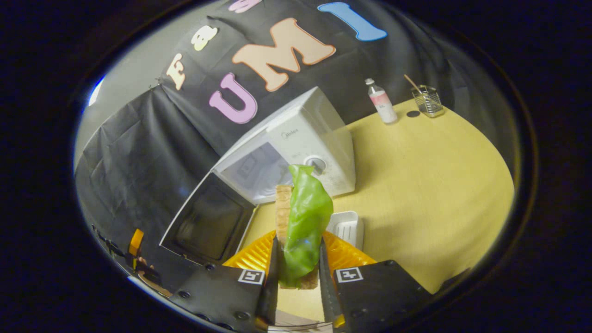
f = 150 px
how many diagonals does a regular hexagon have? A hexagon has 9 diagonals.
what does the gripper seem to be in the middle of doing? It's holding what looks like bread with a green leaf near the microwave, probably as part of a food-handling task.
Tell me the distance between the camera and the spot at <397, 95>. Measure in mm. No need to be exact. 422 mm.
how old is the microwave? Can't tell from a photo.
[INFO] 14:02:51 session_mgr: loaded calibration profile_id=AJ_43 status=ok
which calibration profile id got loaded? The loaded profile id is AJ_43.
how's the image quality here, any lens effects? It's a fisheye view with strong curvature, dark corners and a slightly soft look.
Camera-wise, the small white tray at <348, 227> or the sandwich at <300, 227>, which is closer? The sandwich.
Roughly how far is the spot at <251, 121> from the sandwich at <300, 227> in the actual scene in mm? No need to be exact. 739 mm.
